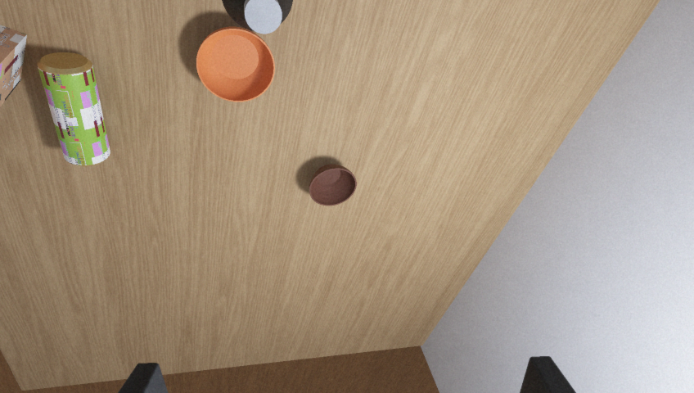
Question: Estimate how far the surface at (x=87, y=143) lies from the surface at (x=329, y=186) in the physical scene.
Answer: 0.360m.

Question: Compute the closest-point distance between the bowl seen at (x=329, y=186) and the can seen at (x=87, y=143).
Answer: 0.286m.

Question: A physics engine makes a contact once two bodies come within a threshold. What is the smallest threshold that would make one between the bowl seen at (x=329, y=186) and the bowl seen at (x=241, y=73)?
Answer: 0.161m.

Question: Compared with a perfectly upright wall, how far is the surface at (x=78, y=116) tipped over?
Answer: 71°.

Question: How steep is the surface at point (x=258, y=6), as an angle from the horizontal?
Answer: 0°.

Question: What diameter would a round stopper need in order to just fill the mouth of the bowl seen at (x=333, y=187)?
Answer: 0.076m.

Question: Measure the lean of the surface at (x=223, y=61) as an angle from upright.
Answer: 90°.

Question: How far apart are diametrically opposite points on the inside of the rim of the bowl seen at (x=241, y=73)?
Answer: 0.091m.

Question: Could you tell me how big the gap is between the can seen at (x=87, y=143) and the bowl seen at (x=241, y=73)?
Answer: 0.116m.

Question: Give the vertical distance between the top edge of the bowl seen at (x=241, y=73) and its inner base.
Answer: 0.031m.

